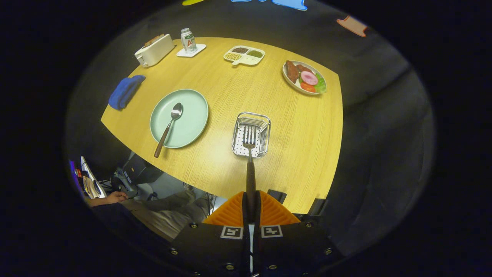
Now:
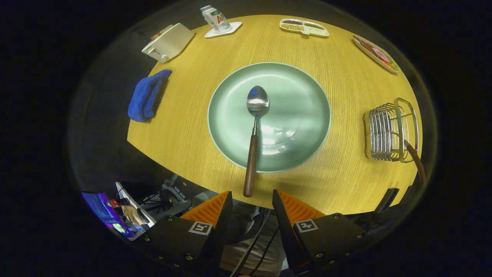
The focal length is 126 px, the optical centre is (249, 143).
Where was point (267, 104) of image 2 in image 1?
[180, 113]
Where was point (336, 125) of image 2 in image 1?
[214, 130]
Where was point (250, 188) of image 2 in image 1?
[158, 152]
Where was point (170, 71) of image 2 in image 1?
[144, 78]
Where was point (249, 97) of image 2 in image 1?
[173, 109]
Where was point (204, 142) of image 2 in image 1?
[146, 130]
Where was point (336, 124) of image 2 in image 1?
[213, 128]
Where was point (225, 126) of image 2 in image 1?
[158, 122]
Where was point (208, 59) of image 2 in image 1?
[168, 76]
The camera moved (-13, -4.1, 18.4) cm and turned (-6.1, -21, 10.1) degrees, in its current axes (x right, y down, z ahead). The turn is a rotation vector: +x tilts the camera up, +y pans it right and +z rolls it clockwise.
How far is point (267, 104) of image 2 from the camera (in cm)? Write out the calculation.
Match in image 1: (180, 113)
Lens distortion: too large to triangulate
Depth by eye ≈ 19.9 cm
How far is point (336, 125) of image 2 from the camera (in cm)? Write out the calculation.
Match in image 1: (214, 130)
Lens distortion: too large to triangulate
Depth by eye ≈ 17.7 cm
